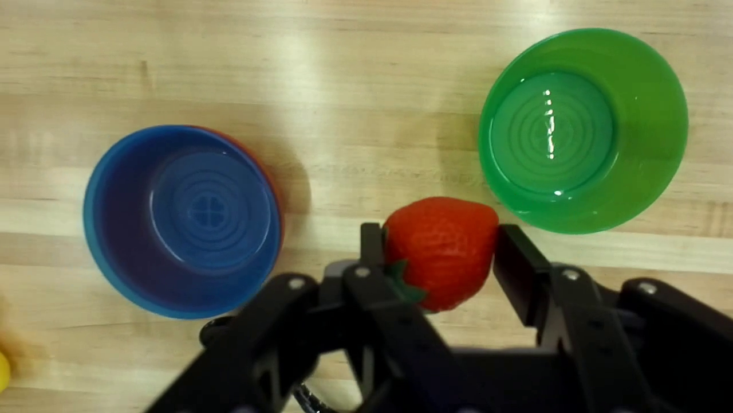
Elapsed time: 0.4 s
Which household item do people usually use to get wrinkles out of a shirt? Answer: A clothes iron
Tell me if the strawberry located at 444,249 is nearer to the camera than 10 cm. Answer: No.
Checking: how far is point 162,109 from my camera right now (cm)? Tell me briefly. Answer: 30.3 cm.
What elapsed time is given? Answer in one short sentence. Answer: The elapsed time is 0.4 s.
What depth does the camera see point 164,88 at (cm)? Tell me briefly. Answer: 30.0 cm, roughly.
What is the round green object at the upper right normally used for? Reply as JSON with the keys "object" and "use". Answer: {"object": "bowl", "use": "holding food"}
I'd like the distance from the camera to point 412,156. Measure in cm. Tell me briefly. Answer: 30.2 cm.
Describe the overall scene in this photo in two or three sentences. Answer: A black robotic gripper holds a red strawberry-like object above a light wooden surface. A blue bowl sits on the left and a green bowl on the upper right, both empty. Part of a small yellow object shows at the left edge.
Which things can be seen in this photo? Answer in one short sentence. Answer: There is a black gripper, a red strawberry, a blue bowl, a green bowl, part of a yellow object and a wooden surface.
